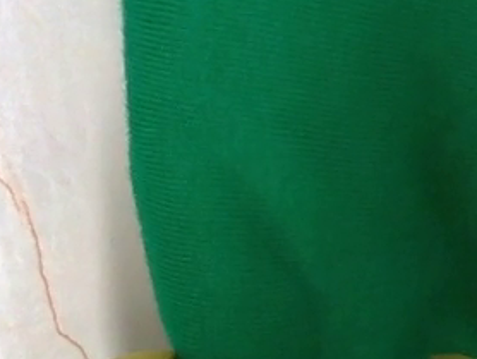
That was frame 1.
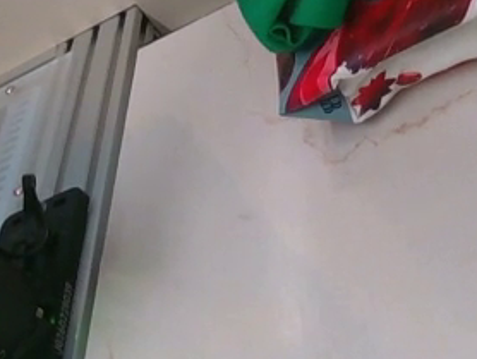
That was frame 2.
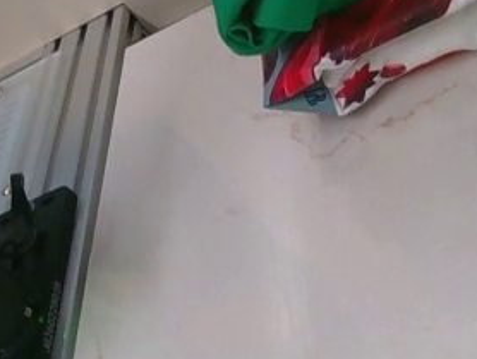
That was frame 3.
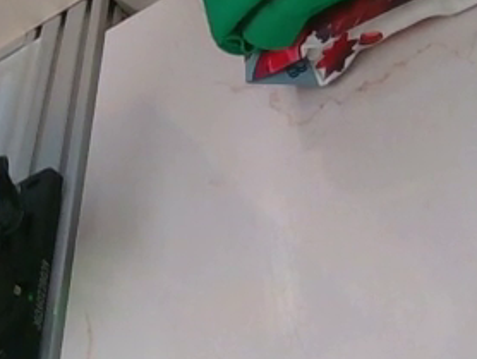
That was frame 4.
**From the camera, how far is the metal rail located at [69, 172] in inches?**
18.0 inches

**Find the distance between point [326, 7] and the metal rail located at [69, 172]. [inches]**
8.6 inches

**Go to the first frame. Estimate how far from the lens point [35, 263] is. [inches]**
4.5 inches

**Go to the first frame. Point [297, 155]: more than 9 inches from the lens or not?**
no

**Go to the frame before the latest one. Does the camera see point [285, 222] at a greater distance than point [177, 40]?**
no

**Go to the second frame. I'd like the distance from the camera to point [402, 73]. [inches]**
13.2 inches

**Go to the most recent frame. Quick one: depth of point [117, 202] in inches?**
16.2 inches

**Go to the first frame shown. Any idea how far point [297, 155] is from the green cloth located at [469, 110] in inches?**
1.2 inches

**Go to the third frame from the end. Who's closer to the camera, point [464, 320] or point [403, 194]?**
point [464, 320]

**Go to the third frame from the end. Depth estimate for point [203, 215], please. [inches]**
15.2 inches

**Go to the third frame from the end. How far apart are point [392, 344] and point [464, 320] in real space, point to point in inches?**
1.2 inches

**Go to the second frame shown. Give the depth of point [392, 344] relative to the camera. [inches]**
10.8 inches

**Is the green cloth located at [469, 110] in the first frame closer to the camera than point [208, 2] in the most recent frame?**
yes

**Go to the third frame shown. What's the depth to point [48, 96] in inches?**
22.2 inches

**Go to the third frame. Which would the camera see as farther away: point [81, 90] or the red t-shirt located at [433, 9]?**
point [81, 90]

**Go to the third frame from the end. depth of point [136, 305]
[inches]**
14.6 inches

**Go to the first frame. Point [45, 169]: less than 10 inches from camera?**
yes

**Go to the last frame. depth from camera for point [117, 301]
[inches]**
14.2 inches

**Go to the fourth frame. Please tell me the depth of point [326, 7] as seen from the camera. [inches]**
12.7 inches

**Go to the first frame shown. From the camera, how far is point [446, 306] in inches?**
4.5 inches

